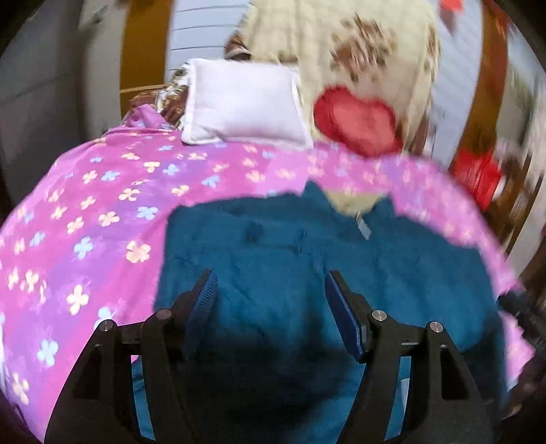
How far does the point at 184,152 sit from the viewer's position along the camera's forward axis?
1.572 ft

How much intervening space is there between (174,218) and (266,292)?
0.135 m

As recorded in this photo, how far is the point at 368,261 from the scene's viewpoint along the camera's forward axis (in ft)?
0.786

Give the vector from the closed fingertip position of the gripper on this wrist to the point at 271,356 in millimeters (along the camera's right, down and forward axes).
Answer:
(1, 70, 12)

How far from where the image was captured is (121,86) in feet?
2.630

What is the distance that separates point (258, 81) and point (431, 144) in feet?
3.414

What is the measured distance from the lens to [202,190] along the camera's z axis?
1.189 feet

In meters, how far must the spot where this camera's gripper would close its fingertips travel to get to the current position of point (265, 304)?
0.061

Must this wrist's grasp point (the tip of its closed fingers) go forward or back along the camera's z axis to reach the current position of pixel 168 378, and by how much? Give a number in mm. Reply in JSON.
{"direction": "back", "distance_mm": 87}

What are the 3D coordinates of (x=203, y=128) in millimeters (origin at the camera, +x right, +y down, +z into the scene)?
(-191, -274, 540)

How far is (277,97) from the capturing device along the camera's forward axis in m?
0.615

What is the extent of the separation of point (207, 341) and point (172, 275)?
0.227 ft

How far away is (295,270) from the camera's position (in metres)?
0.212

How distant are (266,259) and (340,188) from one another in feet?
1.034

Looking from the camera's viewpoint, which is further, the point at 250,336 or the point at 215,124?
the point at 215,124

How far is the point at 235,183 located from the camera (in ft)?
1.313

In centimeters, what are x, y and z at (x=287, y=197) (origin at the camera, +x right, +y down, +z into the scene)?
(2.6, -4.1, 32.1)

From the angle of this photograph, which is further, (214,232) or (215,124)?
(215,124)

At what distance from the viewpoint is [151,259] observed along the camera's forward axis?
23.3 centimetres

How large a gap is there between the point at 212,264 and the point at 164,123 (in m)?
0.645

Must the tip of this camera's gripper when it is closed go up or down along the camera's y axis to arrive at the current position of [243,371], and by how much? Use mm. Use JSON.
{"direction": "down", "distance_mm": 76}

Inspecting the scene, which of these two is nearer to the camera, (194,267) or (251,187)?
(194,267)

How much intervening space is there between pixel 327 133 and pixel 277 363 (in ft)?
2.849

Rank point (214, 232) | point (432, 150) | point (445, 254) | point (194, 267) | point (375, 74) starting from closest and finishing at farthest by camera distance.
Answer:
point (194, 267), point (214, 232), point (445, 254), point (375, 74), point (432, 150)

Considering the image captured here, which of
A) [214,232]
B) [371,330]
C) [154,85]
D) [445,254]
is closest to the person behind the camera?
[371,330]

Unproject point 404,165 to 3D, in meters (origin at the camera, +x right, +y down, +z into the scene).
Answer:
(0.572, -0.250, 0.739)

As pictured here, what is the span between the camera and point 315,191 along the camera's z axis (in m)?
0.353
